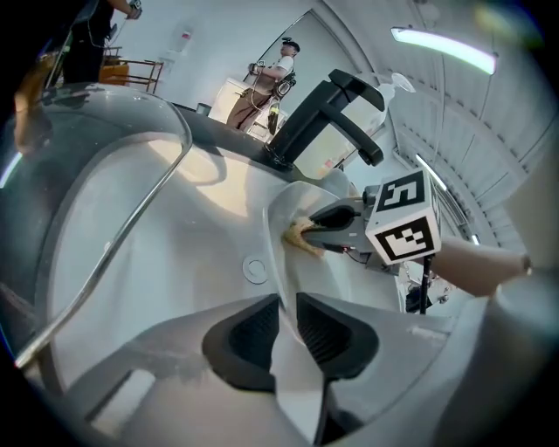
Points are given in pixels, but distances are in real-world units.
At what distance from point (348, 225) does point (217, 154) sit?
19.5cm

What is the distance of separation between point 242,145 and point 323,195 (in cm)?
18.0

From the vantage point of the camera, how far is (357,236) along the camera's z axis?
6.13 inches

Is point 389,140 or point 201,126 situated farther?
point 389,140

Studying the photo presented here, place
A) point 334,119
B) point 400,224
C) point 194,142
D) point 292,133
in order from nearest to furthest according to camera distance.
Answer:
point 400,224
point 194,142
point 334,119
point 292,133

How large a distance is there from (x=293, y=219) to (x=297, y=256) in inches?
2.65

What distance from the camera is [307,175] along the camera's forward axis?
0.849ft

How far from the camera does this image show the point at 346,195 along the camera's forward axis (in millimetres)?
1243

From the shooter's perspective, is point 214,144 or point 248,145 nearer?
point 214,144

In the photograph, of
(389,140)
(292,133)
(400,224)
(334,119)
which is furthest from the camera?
(389,140)

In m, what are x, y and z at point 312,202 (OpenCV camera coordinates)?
(0.059, -0.049, 0.258)

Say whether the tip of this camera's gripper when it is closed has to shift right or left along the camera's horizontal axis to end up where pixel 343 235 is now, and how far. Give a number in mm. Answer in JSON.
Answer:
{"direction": "right", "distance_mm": 75}

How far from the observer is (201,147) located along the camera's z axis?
12.2 cm

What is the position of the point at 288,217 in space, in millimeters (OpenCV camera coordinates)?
(11, -15, 236)

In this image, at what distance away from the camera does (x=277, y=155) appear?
0.205m

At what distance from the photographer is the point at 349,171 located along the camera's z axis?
141.55 inches

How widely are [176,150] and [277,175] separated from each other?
14.3 cm

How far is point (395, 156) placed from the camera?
3210mm

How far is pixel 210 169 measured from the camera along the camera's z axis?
0.144m

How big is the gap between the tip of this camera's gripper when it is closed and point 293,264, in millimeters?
102

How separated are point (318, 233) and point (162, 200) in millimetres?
210

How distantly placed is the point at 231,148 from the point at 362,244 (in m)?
0.207

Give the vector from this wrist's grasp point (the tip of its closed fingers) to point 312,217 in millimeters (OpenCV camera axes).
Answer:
(45, -69, 124)

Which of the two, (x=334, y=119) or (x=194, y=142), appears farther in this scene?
(x=334, y=119)

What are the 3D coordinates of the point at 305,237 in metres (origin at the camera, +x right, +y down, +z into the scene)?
(0.038, 0.020, 0.218)

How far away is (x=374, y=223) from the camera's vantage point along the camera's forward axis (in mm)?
115
